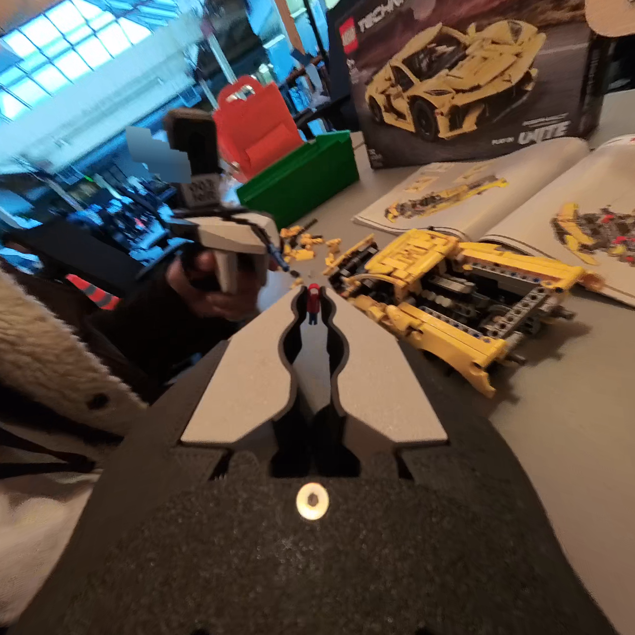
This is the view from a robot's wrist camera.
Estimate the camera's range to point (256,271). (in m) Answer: Approx. 0.248 meters
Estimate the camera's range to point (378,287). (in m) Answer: Approx. 0.286 meters
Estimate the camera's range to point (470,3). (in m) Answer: Approx. 0.339 meters
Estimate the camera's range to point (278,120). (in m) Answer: Approx. 1.020 meters
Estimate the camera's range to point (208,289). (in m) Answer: Approx. 0.261 meters
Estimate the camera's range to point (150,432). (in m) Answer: Approx. 0.066 meters
